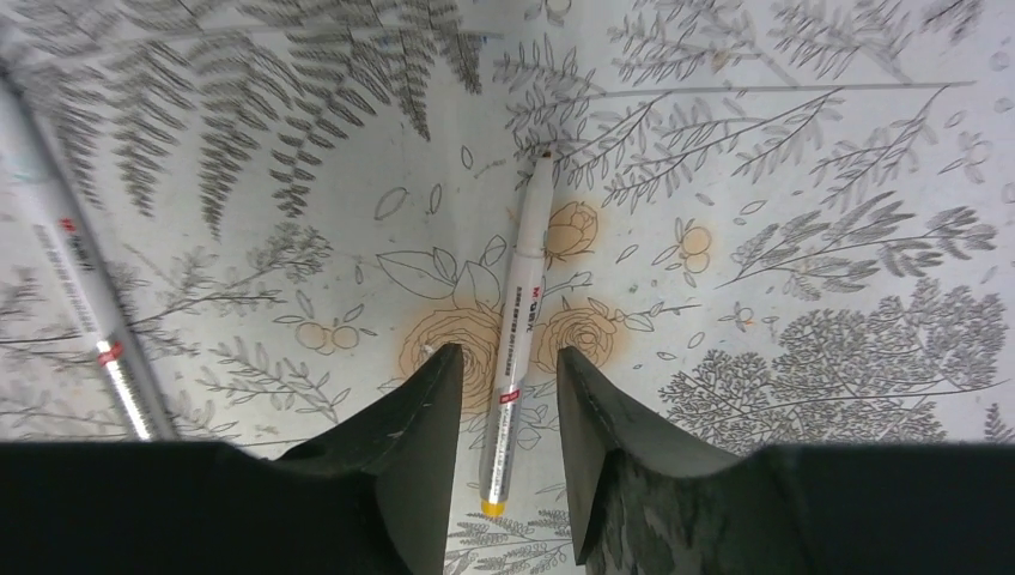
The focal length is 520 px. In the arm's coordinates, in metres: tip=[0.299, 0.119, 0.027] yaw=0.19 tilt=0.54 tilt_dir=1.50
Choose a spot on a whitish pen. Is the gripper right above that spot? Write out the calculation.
Whitish pen: pixel (523, 290)
Spot straight below the gripper: (501, 332)
Offset right in the image ≈ 0.007 m
Offset up in the image ≈ 0.014 m
Image right, in the arm's axes = (cos(yaw), sin(yaw)) = (cos(0.19), sin(0.19)) = (0.982, 0.189)
Image up, in the arm's axes = (-sin(yaw), cos(yaw)) = (-0.189, 0.982)
Move = offset right × image right + offset up × image up = 0.007 × (0.982, 0.189) + 0.014 × (-0.189, 0.982) = (0.004, 0.015) m
New position = tip + move = (0.299, 0.119) + (0.004, 0.015) = (0.303, 0.134) m
Length of the move = √(0.004² + 0.015²) = 0.016 m
Lined up (within 0.02 m)? 0.016 < 0.02, so yes
